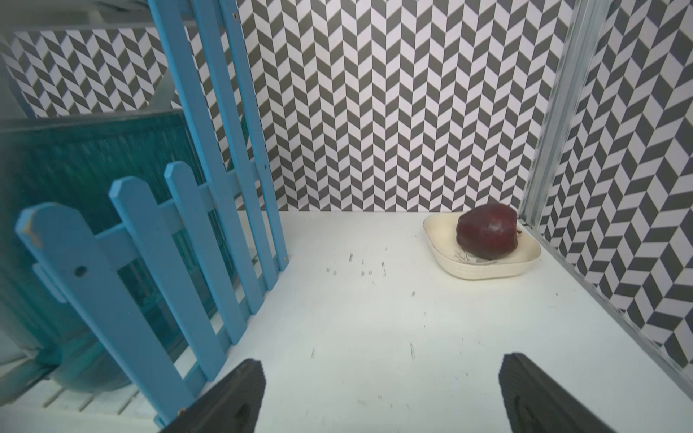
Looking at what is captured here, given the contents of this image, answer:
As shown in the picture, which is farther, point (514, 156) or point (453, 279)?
point (514, 156)

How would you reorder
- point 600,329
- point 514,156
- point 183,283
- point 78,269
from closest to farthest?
point 78,269, point 183,283, point 600,329, point 514,156

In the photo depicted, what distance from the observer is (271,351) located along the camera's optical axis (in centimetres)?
24.0

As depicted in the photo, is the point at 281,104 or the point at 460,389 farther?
the point at 281,104

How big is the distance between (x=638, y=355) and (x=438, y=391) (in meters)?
0.21

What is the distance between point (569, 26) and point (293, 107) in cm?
46.8

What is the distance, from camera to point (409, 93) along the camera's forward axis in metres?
0.44

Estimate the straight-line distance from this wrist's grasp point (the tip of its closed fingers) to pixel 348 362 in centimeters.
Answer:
15.4

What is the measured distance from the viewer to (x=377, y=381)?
215 mm

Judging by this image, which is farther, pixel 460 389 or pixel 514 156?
pixel 514 156

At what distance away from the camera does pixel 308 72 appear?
436 millimetres

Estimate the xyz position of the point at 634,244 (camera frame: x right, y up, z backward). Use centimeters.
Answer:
(36.2, -2.6, -31.4)

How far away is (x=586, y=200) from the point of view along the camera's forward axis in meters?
0.39

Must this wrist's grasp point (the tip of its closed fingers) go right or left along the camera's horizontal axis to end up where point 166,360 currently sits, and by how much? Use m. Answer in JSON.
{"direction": "left", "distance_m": 0.129}

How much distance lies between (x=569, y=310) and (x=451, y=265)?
134 mm

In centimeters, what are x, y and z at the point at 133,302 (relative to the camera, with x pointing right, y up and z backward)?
(-13.3, -4.5, -14.4)

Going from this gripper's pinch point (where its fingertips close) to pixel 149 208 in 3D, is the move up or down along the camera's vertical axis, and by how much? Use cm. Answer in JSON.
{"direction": "up", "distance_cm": 5.9}

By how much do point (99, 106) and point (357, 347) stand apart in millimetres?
644

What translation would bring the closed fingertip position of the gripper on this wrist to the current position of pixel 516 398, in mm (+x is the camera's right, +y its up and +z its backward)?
(50, -2, 18)

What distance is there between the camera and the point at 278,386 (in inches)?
8.33

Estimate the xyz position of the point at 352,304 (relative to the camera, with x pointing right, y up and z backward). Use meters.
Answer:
(-0.004, -0.092, -0.293)

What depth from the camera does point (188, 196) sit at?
0.18m

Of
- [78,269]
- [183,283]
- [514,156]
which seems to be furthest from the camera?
[514,156]

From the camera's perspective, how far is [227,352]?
0.781 ft

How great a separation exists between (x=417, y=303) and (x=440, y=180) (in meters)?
0.29

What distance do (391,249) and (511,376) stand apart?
0.31 m

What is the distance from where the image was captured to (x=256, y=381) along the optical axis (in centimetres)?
9.5
